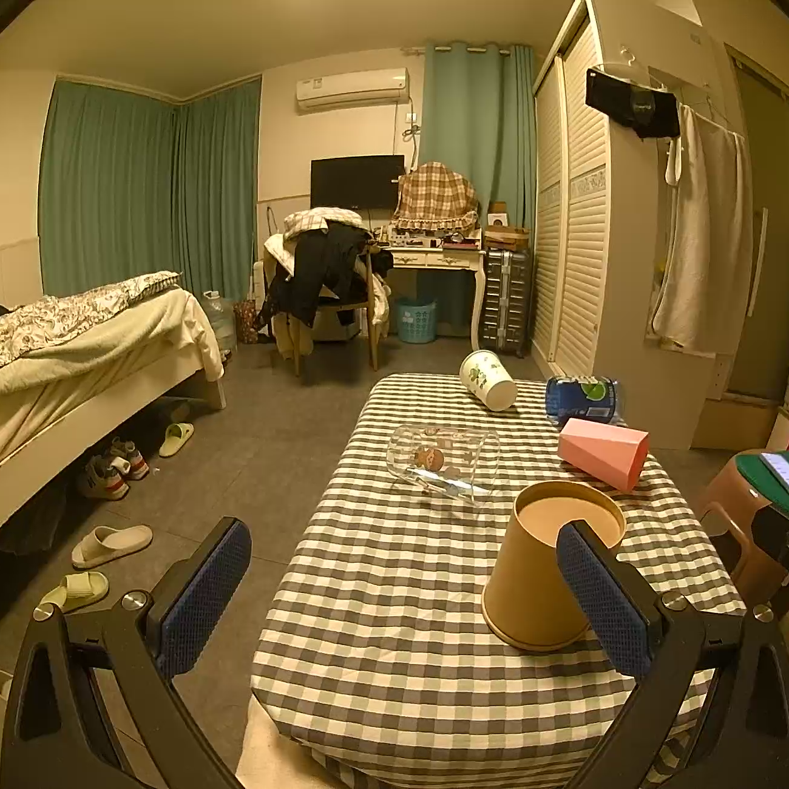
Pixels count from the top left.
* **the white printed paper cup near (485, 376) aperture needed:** 0.060 meters
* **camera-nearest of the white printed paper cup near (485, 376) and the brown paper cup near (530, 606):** the brown paper cup
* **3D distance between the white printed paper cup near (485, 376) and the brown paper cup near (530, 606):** 0.379 meters
